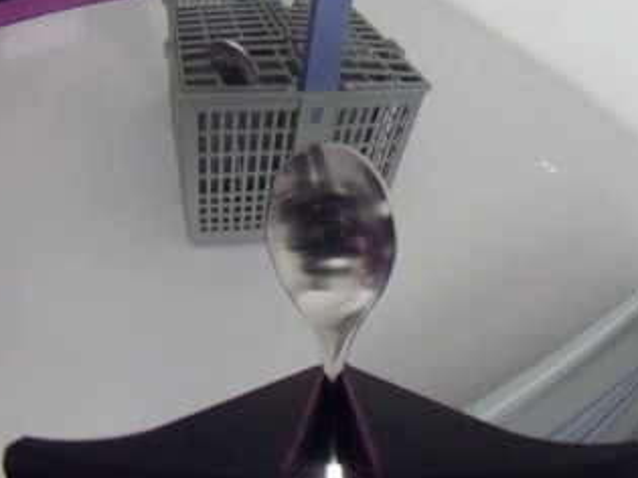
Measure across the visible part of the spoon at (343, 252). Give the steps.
Actual size ≈ 2.5 cm
Opposite edges: (283, 281), (394, 228)
Apparent size = √((394 - 283)² + (281 - 228)²) = 123 px
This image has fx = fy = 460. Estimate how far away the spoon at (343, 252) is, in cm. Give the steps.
Distance = focal length · actual size / apparent size = 460 · 2.5 / 123 = 9.3 cm
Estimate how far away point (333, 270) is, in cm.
8.9
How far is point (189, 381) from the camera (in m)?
0.239
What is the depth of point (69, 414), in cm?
20.9
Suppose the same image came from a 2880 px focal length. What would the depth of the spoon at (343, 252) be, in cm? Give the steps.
Distance = focal length · actual size / apparent size = 2880 · 2.5 / 123 = 58.5 cm
